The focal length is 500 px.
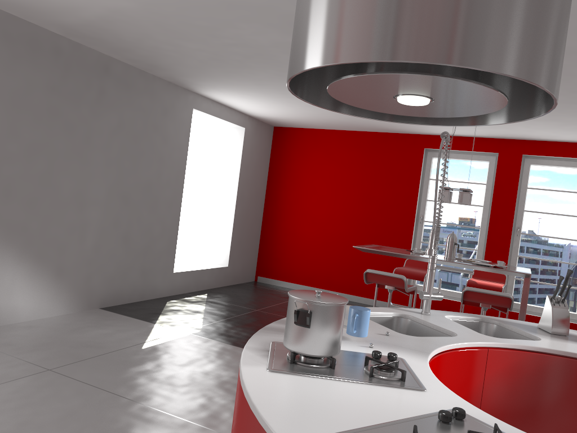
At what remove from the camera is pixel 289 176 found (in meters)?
8.15

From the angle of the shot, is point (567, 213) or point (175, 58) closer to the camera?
point (175, 58)

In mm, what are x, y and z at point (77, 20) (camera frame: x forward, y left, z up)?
(3996, 1687, 1570)

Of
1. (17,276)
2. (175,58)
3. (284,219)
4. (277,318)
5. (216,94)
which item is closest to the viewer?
(17,276)

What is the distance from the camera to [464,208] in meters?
7.11

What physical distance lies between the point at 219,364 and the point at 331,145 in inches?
183

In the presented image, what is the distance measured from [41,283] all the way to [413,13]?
4.57m

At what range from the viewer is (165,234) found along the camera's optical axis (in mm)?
6140

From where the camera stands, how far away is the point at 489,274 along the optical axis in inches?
235

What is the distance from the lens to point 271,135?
8.26 meters

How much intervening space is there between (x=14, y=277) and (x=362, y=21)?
433cm

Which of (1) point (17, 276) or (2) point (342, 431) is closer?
(2) point (342, 431)

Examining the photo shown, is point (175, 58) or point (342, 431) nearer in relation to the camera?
point (342, 431)

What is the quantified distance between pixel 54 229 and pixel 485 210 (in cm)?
545

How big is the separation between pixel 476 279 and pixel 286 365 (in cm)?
500

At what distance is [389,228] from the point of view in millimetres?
7429

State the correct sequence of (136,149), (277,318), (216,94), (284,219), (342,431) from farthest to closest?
1. (284,219)
2. (216,94)
3. (277,318)
4. (136,149)
5. (342,431)

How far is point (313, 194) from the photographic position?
26.1 ft

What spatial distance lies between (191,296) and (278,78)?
3.06 m

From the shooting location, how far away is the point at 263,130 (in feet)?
26.3

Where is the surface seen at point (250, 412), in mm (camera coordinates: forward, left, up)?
(1186, 90, -466)

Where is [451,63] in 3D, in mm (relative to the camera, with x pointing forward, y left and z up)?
(937, -305, 286)

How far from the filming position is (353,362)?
1.58 metres
